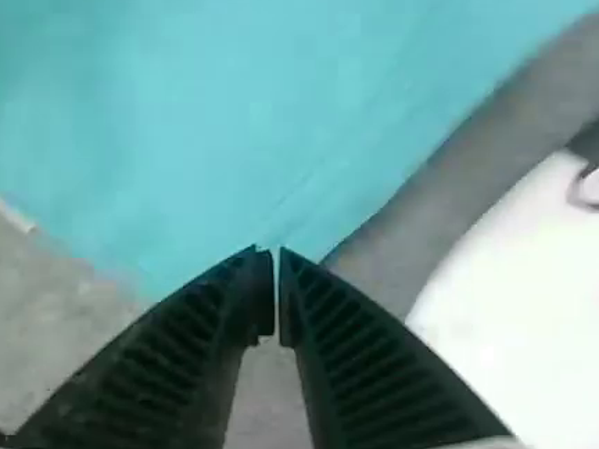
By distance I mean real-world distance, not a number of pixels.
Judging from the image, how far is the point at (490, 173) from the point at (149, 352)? 12.2 centimeters.
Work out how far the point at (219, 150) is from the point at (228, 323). 8.3 centimeters.
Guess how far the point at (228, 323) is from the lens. 11.1 centimeters.
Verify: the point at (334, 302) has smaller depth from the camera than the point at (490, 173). Yes.
